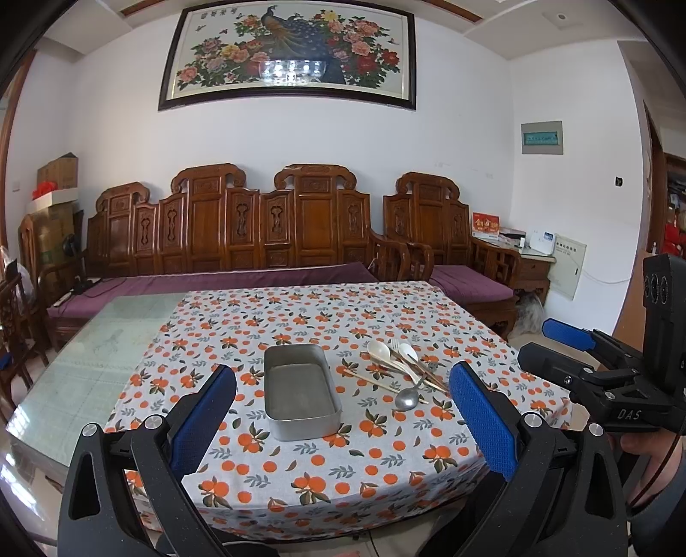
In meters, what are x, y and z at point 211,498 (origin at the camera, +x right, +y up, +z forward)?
(-0.185, -0.290, 0.250)

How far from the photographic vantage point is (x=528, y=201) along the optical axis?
68.28 inches

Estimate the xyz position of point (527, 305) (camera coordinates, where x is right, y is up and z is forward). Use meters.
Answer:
(1.423, -0.105, 1.669)

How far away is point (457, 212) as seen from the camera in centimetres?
179.4

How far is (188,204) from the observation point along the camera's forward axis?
1412 mm

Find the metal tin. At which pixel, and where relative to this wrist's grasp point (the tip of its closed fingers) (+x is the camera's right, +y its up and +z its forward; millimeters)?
[300,392], offset (-82, -163, 354)

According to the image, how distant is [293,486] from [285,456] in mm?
57

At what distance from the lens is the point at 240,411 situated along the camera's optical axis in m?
0.42

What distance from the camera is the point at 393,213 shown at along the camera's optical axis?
1.72 meters

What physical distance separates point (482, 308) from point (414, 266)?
451 mm

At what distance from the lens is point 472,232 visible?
6.054 feet

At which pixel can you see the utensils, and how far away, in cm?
(403, 373), 55.0 cm

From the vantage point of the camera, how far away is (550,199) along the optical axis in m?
1.50

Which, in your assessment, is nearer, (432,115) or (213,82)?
(213,82)

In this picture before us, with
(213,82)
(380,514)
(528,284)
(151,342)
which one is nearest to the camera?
(380,514)

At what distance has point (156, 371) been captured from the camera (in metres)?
0.48

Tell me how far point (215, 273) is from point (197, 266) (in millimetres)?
176

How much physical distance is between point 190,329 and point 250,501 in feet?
1.78

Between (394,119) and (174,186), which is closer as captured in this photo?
(174,186)
